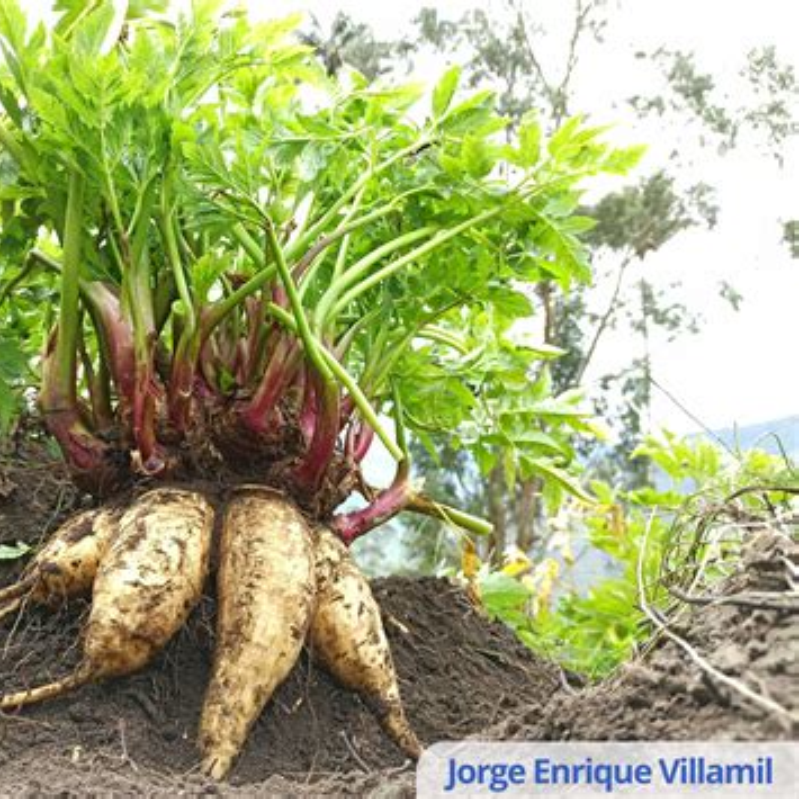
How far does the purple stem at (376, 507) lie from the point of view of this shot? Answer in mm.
1078

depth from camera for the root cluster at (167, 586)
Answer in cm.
95.7

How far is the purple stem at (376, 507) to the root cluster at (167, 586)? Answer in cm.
17.1

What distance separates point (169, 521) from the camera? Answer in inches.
38.4

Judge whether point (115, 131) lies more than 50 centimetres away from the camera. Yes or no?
Yes

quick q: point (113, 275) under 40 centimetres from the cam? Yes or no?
No

